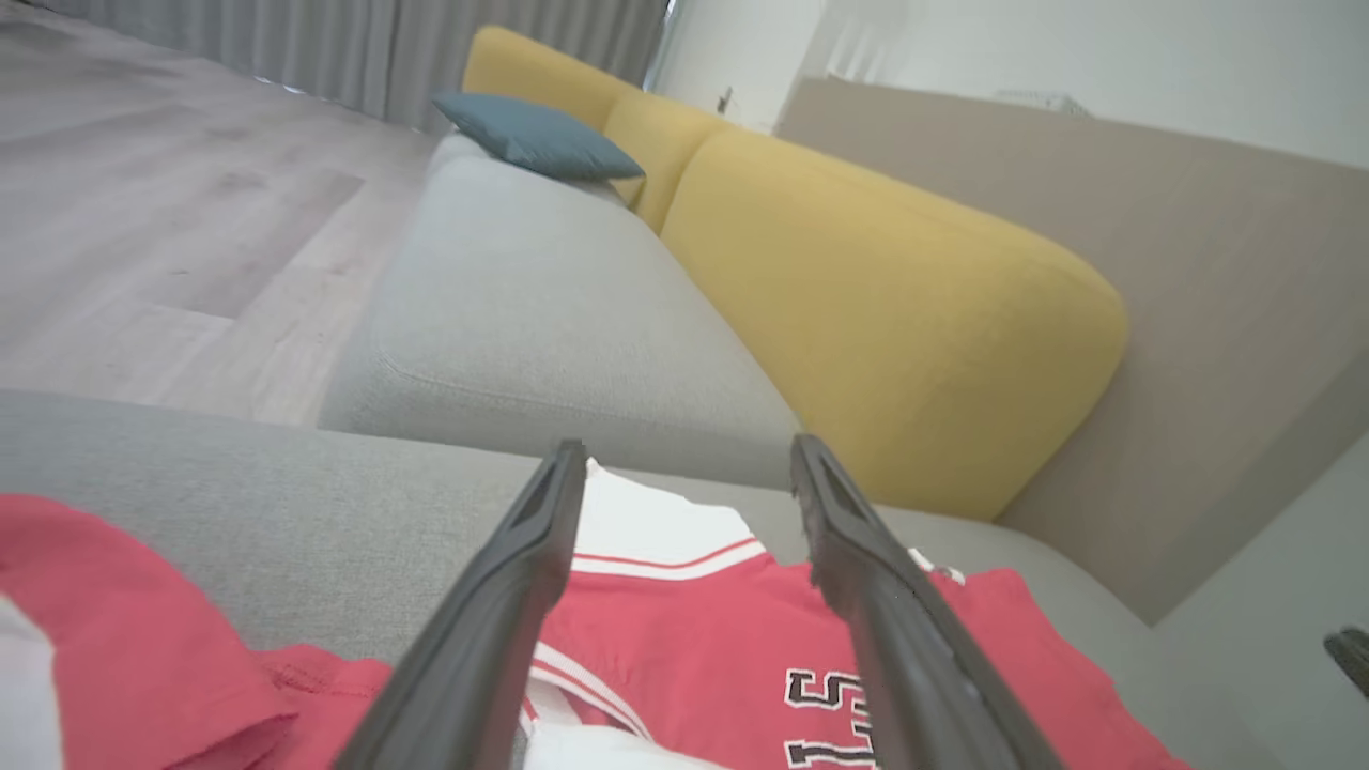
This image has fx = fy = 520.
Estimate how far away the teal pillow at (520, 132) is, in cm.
150.8
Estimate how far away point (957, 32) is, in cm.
142.5
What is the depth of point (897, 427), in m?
0.659
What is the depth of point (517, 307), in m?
0.616
